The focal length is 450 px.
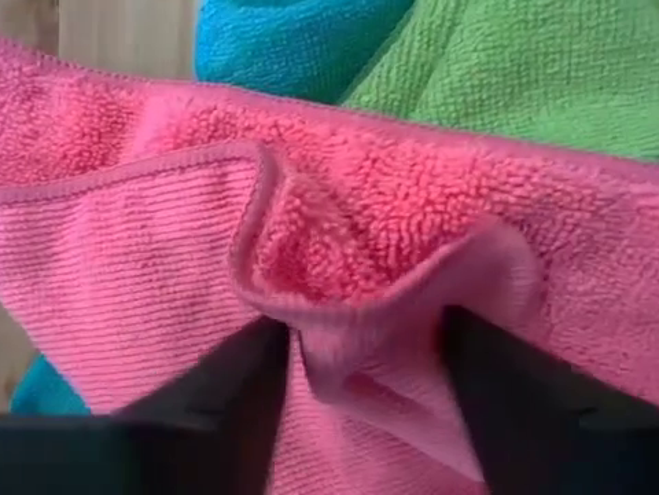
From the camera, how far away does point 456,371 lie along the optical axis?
0.097 meters

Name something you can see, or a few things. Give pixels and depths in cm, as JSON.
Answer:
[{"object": "pink towel", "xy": [343, 261], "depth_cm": 10.2}]

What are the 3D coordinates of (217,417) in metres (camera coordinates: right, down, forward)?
(-0.014, 0.022, 0.057)

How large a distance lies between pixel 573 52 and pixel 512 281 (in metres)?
0.065

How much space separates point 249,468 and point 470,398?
47mm

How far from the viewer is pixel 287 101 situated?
0.116 m

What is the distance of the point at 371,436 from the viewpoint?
11.7 cm

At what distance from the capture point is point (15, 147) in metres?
0.129

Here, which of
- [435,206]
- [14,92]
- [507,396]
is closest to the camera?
[507,396]

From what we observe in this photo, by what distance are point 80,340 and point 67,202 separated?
38 millimetres

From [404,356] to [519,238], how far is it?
39 mm

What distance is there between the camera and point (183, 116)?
11.8 cm

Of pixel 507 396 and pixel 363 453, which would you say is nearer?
pixel 507 396

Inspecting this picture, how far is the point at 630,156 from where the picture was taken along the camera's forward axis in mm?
118

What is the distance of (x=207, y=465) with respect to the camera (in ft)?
0.168

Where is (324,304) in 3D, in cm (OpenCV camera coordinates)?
(-0.1, 1.2, 9.8)

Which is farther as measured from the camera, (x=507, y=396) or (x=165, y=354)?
(x=165, y=354)

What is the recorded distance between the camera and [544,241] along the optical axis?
0.341ft
